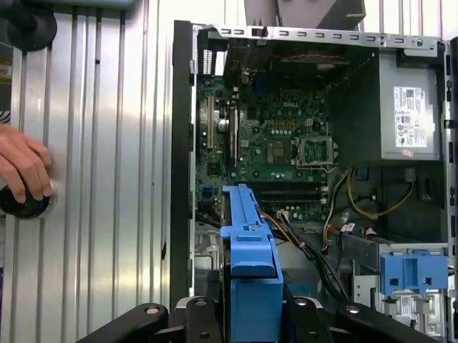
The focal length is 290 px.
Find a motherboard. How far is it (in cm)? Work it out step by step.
Location: (262, 139)
Edges: (262, 209), (268, 91)
Apparent span = √((268 - 262)² + (209 - 91)²) = 118 px
Real span ≈ 20.2 cm
Distance = focal length × real span / apparent span = 290 × 20.2 / 118 = 49.6 cm
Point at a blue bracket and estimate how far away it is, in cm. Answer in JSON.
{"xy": [256, 282], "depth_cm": 11.4}
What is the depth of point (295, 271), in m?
0.497
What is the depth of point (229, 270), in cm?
12.1
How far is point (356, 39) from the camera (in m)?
0.343
